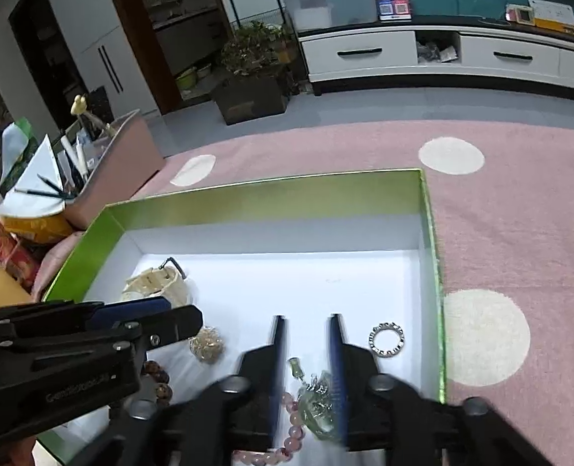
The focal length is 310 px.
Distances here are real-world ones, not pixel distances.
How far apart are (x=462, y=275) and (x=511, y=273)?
39mm

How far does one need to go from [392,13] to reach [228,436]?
1.761m

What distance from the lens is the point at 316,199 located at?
20.1 centimetres

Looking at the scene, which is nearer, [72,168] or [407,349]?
[407,349]

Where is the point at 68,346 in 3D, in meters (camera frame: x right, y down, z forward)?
(-0.079, 0.039, 0.084)

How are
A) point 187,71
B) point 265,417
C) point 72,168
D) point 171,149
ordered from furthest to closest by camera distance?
1. point 187,71
2. point 171,149
3. point 72,168
4. point 265,417

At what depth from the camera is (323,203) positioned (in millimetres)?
203

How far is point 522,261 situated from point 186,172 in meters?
0.406

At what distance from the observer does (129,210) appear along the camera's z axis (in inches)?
10.11

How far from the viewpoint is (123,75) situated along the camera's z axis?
216.1 cm

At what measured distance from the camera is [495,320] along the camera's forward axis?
0.158 meters

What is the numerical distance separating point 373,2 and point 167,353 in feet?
5.438

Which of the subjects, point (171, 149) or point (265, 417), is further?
point (171, 149)

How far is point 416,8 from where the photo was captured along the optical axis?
1.319 meters

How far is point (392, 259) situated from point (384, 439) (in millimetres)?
168

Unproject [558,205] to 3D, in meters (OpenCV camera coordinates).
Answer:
(0.244, -0.029, 0.198)

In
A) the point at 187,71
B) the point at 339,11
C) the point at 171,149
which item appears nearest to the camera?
the point at 339,11

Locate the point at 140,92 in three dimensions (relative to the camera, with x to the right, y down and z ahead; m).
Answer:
(-1.294, -1.226, 2.274)

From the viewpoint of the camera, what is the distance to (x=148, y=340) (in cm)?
13.2

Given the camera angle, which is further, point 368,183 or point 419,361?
point 368,183

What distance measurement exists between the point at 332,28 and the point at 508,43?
0.926m

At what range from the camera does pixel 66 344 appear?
8.4 centimetres

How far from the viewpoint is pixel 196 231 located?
0.255 m
